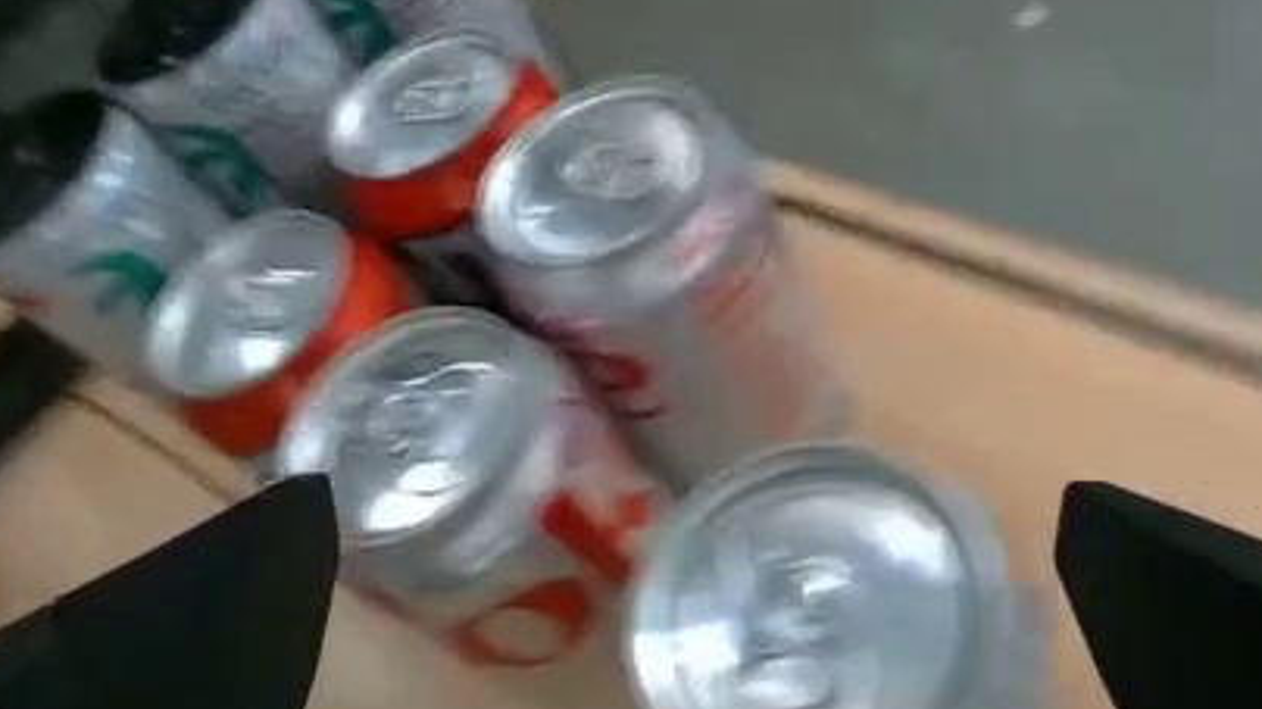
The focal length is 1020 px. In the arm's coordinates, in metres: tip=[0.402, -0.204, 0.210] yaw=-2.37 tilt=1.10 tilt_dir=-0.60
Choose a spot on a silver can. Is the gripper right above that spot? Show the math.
Silver can: pixel (813, 626)
Where the gripper would land: (831, 681)
Gap right in the picture: about -0.002 m
Gap up in the picture: about 0.008 m
Picture right, in the arm's axes = (cos(yaw), sin(yaw)) = (cos(-2.37), sin(-2.37)) = (-0.717, -0.697)
Picture up, in the arm's axes = (-sin(yaw), cos(yaw)) = (0.697, -0.717)
Move = gap right * picture right + gap up * picture up = -0.002 * (-0.717, -0.697) + 0.008 * (0.697, -0.717) = (0.007, -0.004) m
Goal = tip + move = (0.402, -0.204) + (0.007, -0.004) = (0.409, -0.208) m
Length of the move = sqrt(0.007^2 + (-0.004)^2) = 0.008 m
Lined up (within 0.02 m)? 0.008 < 0.02, so yes
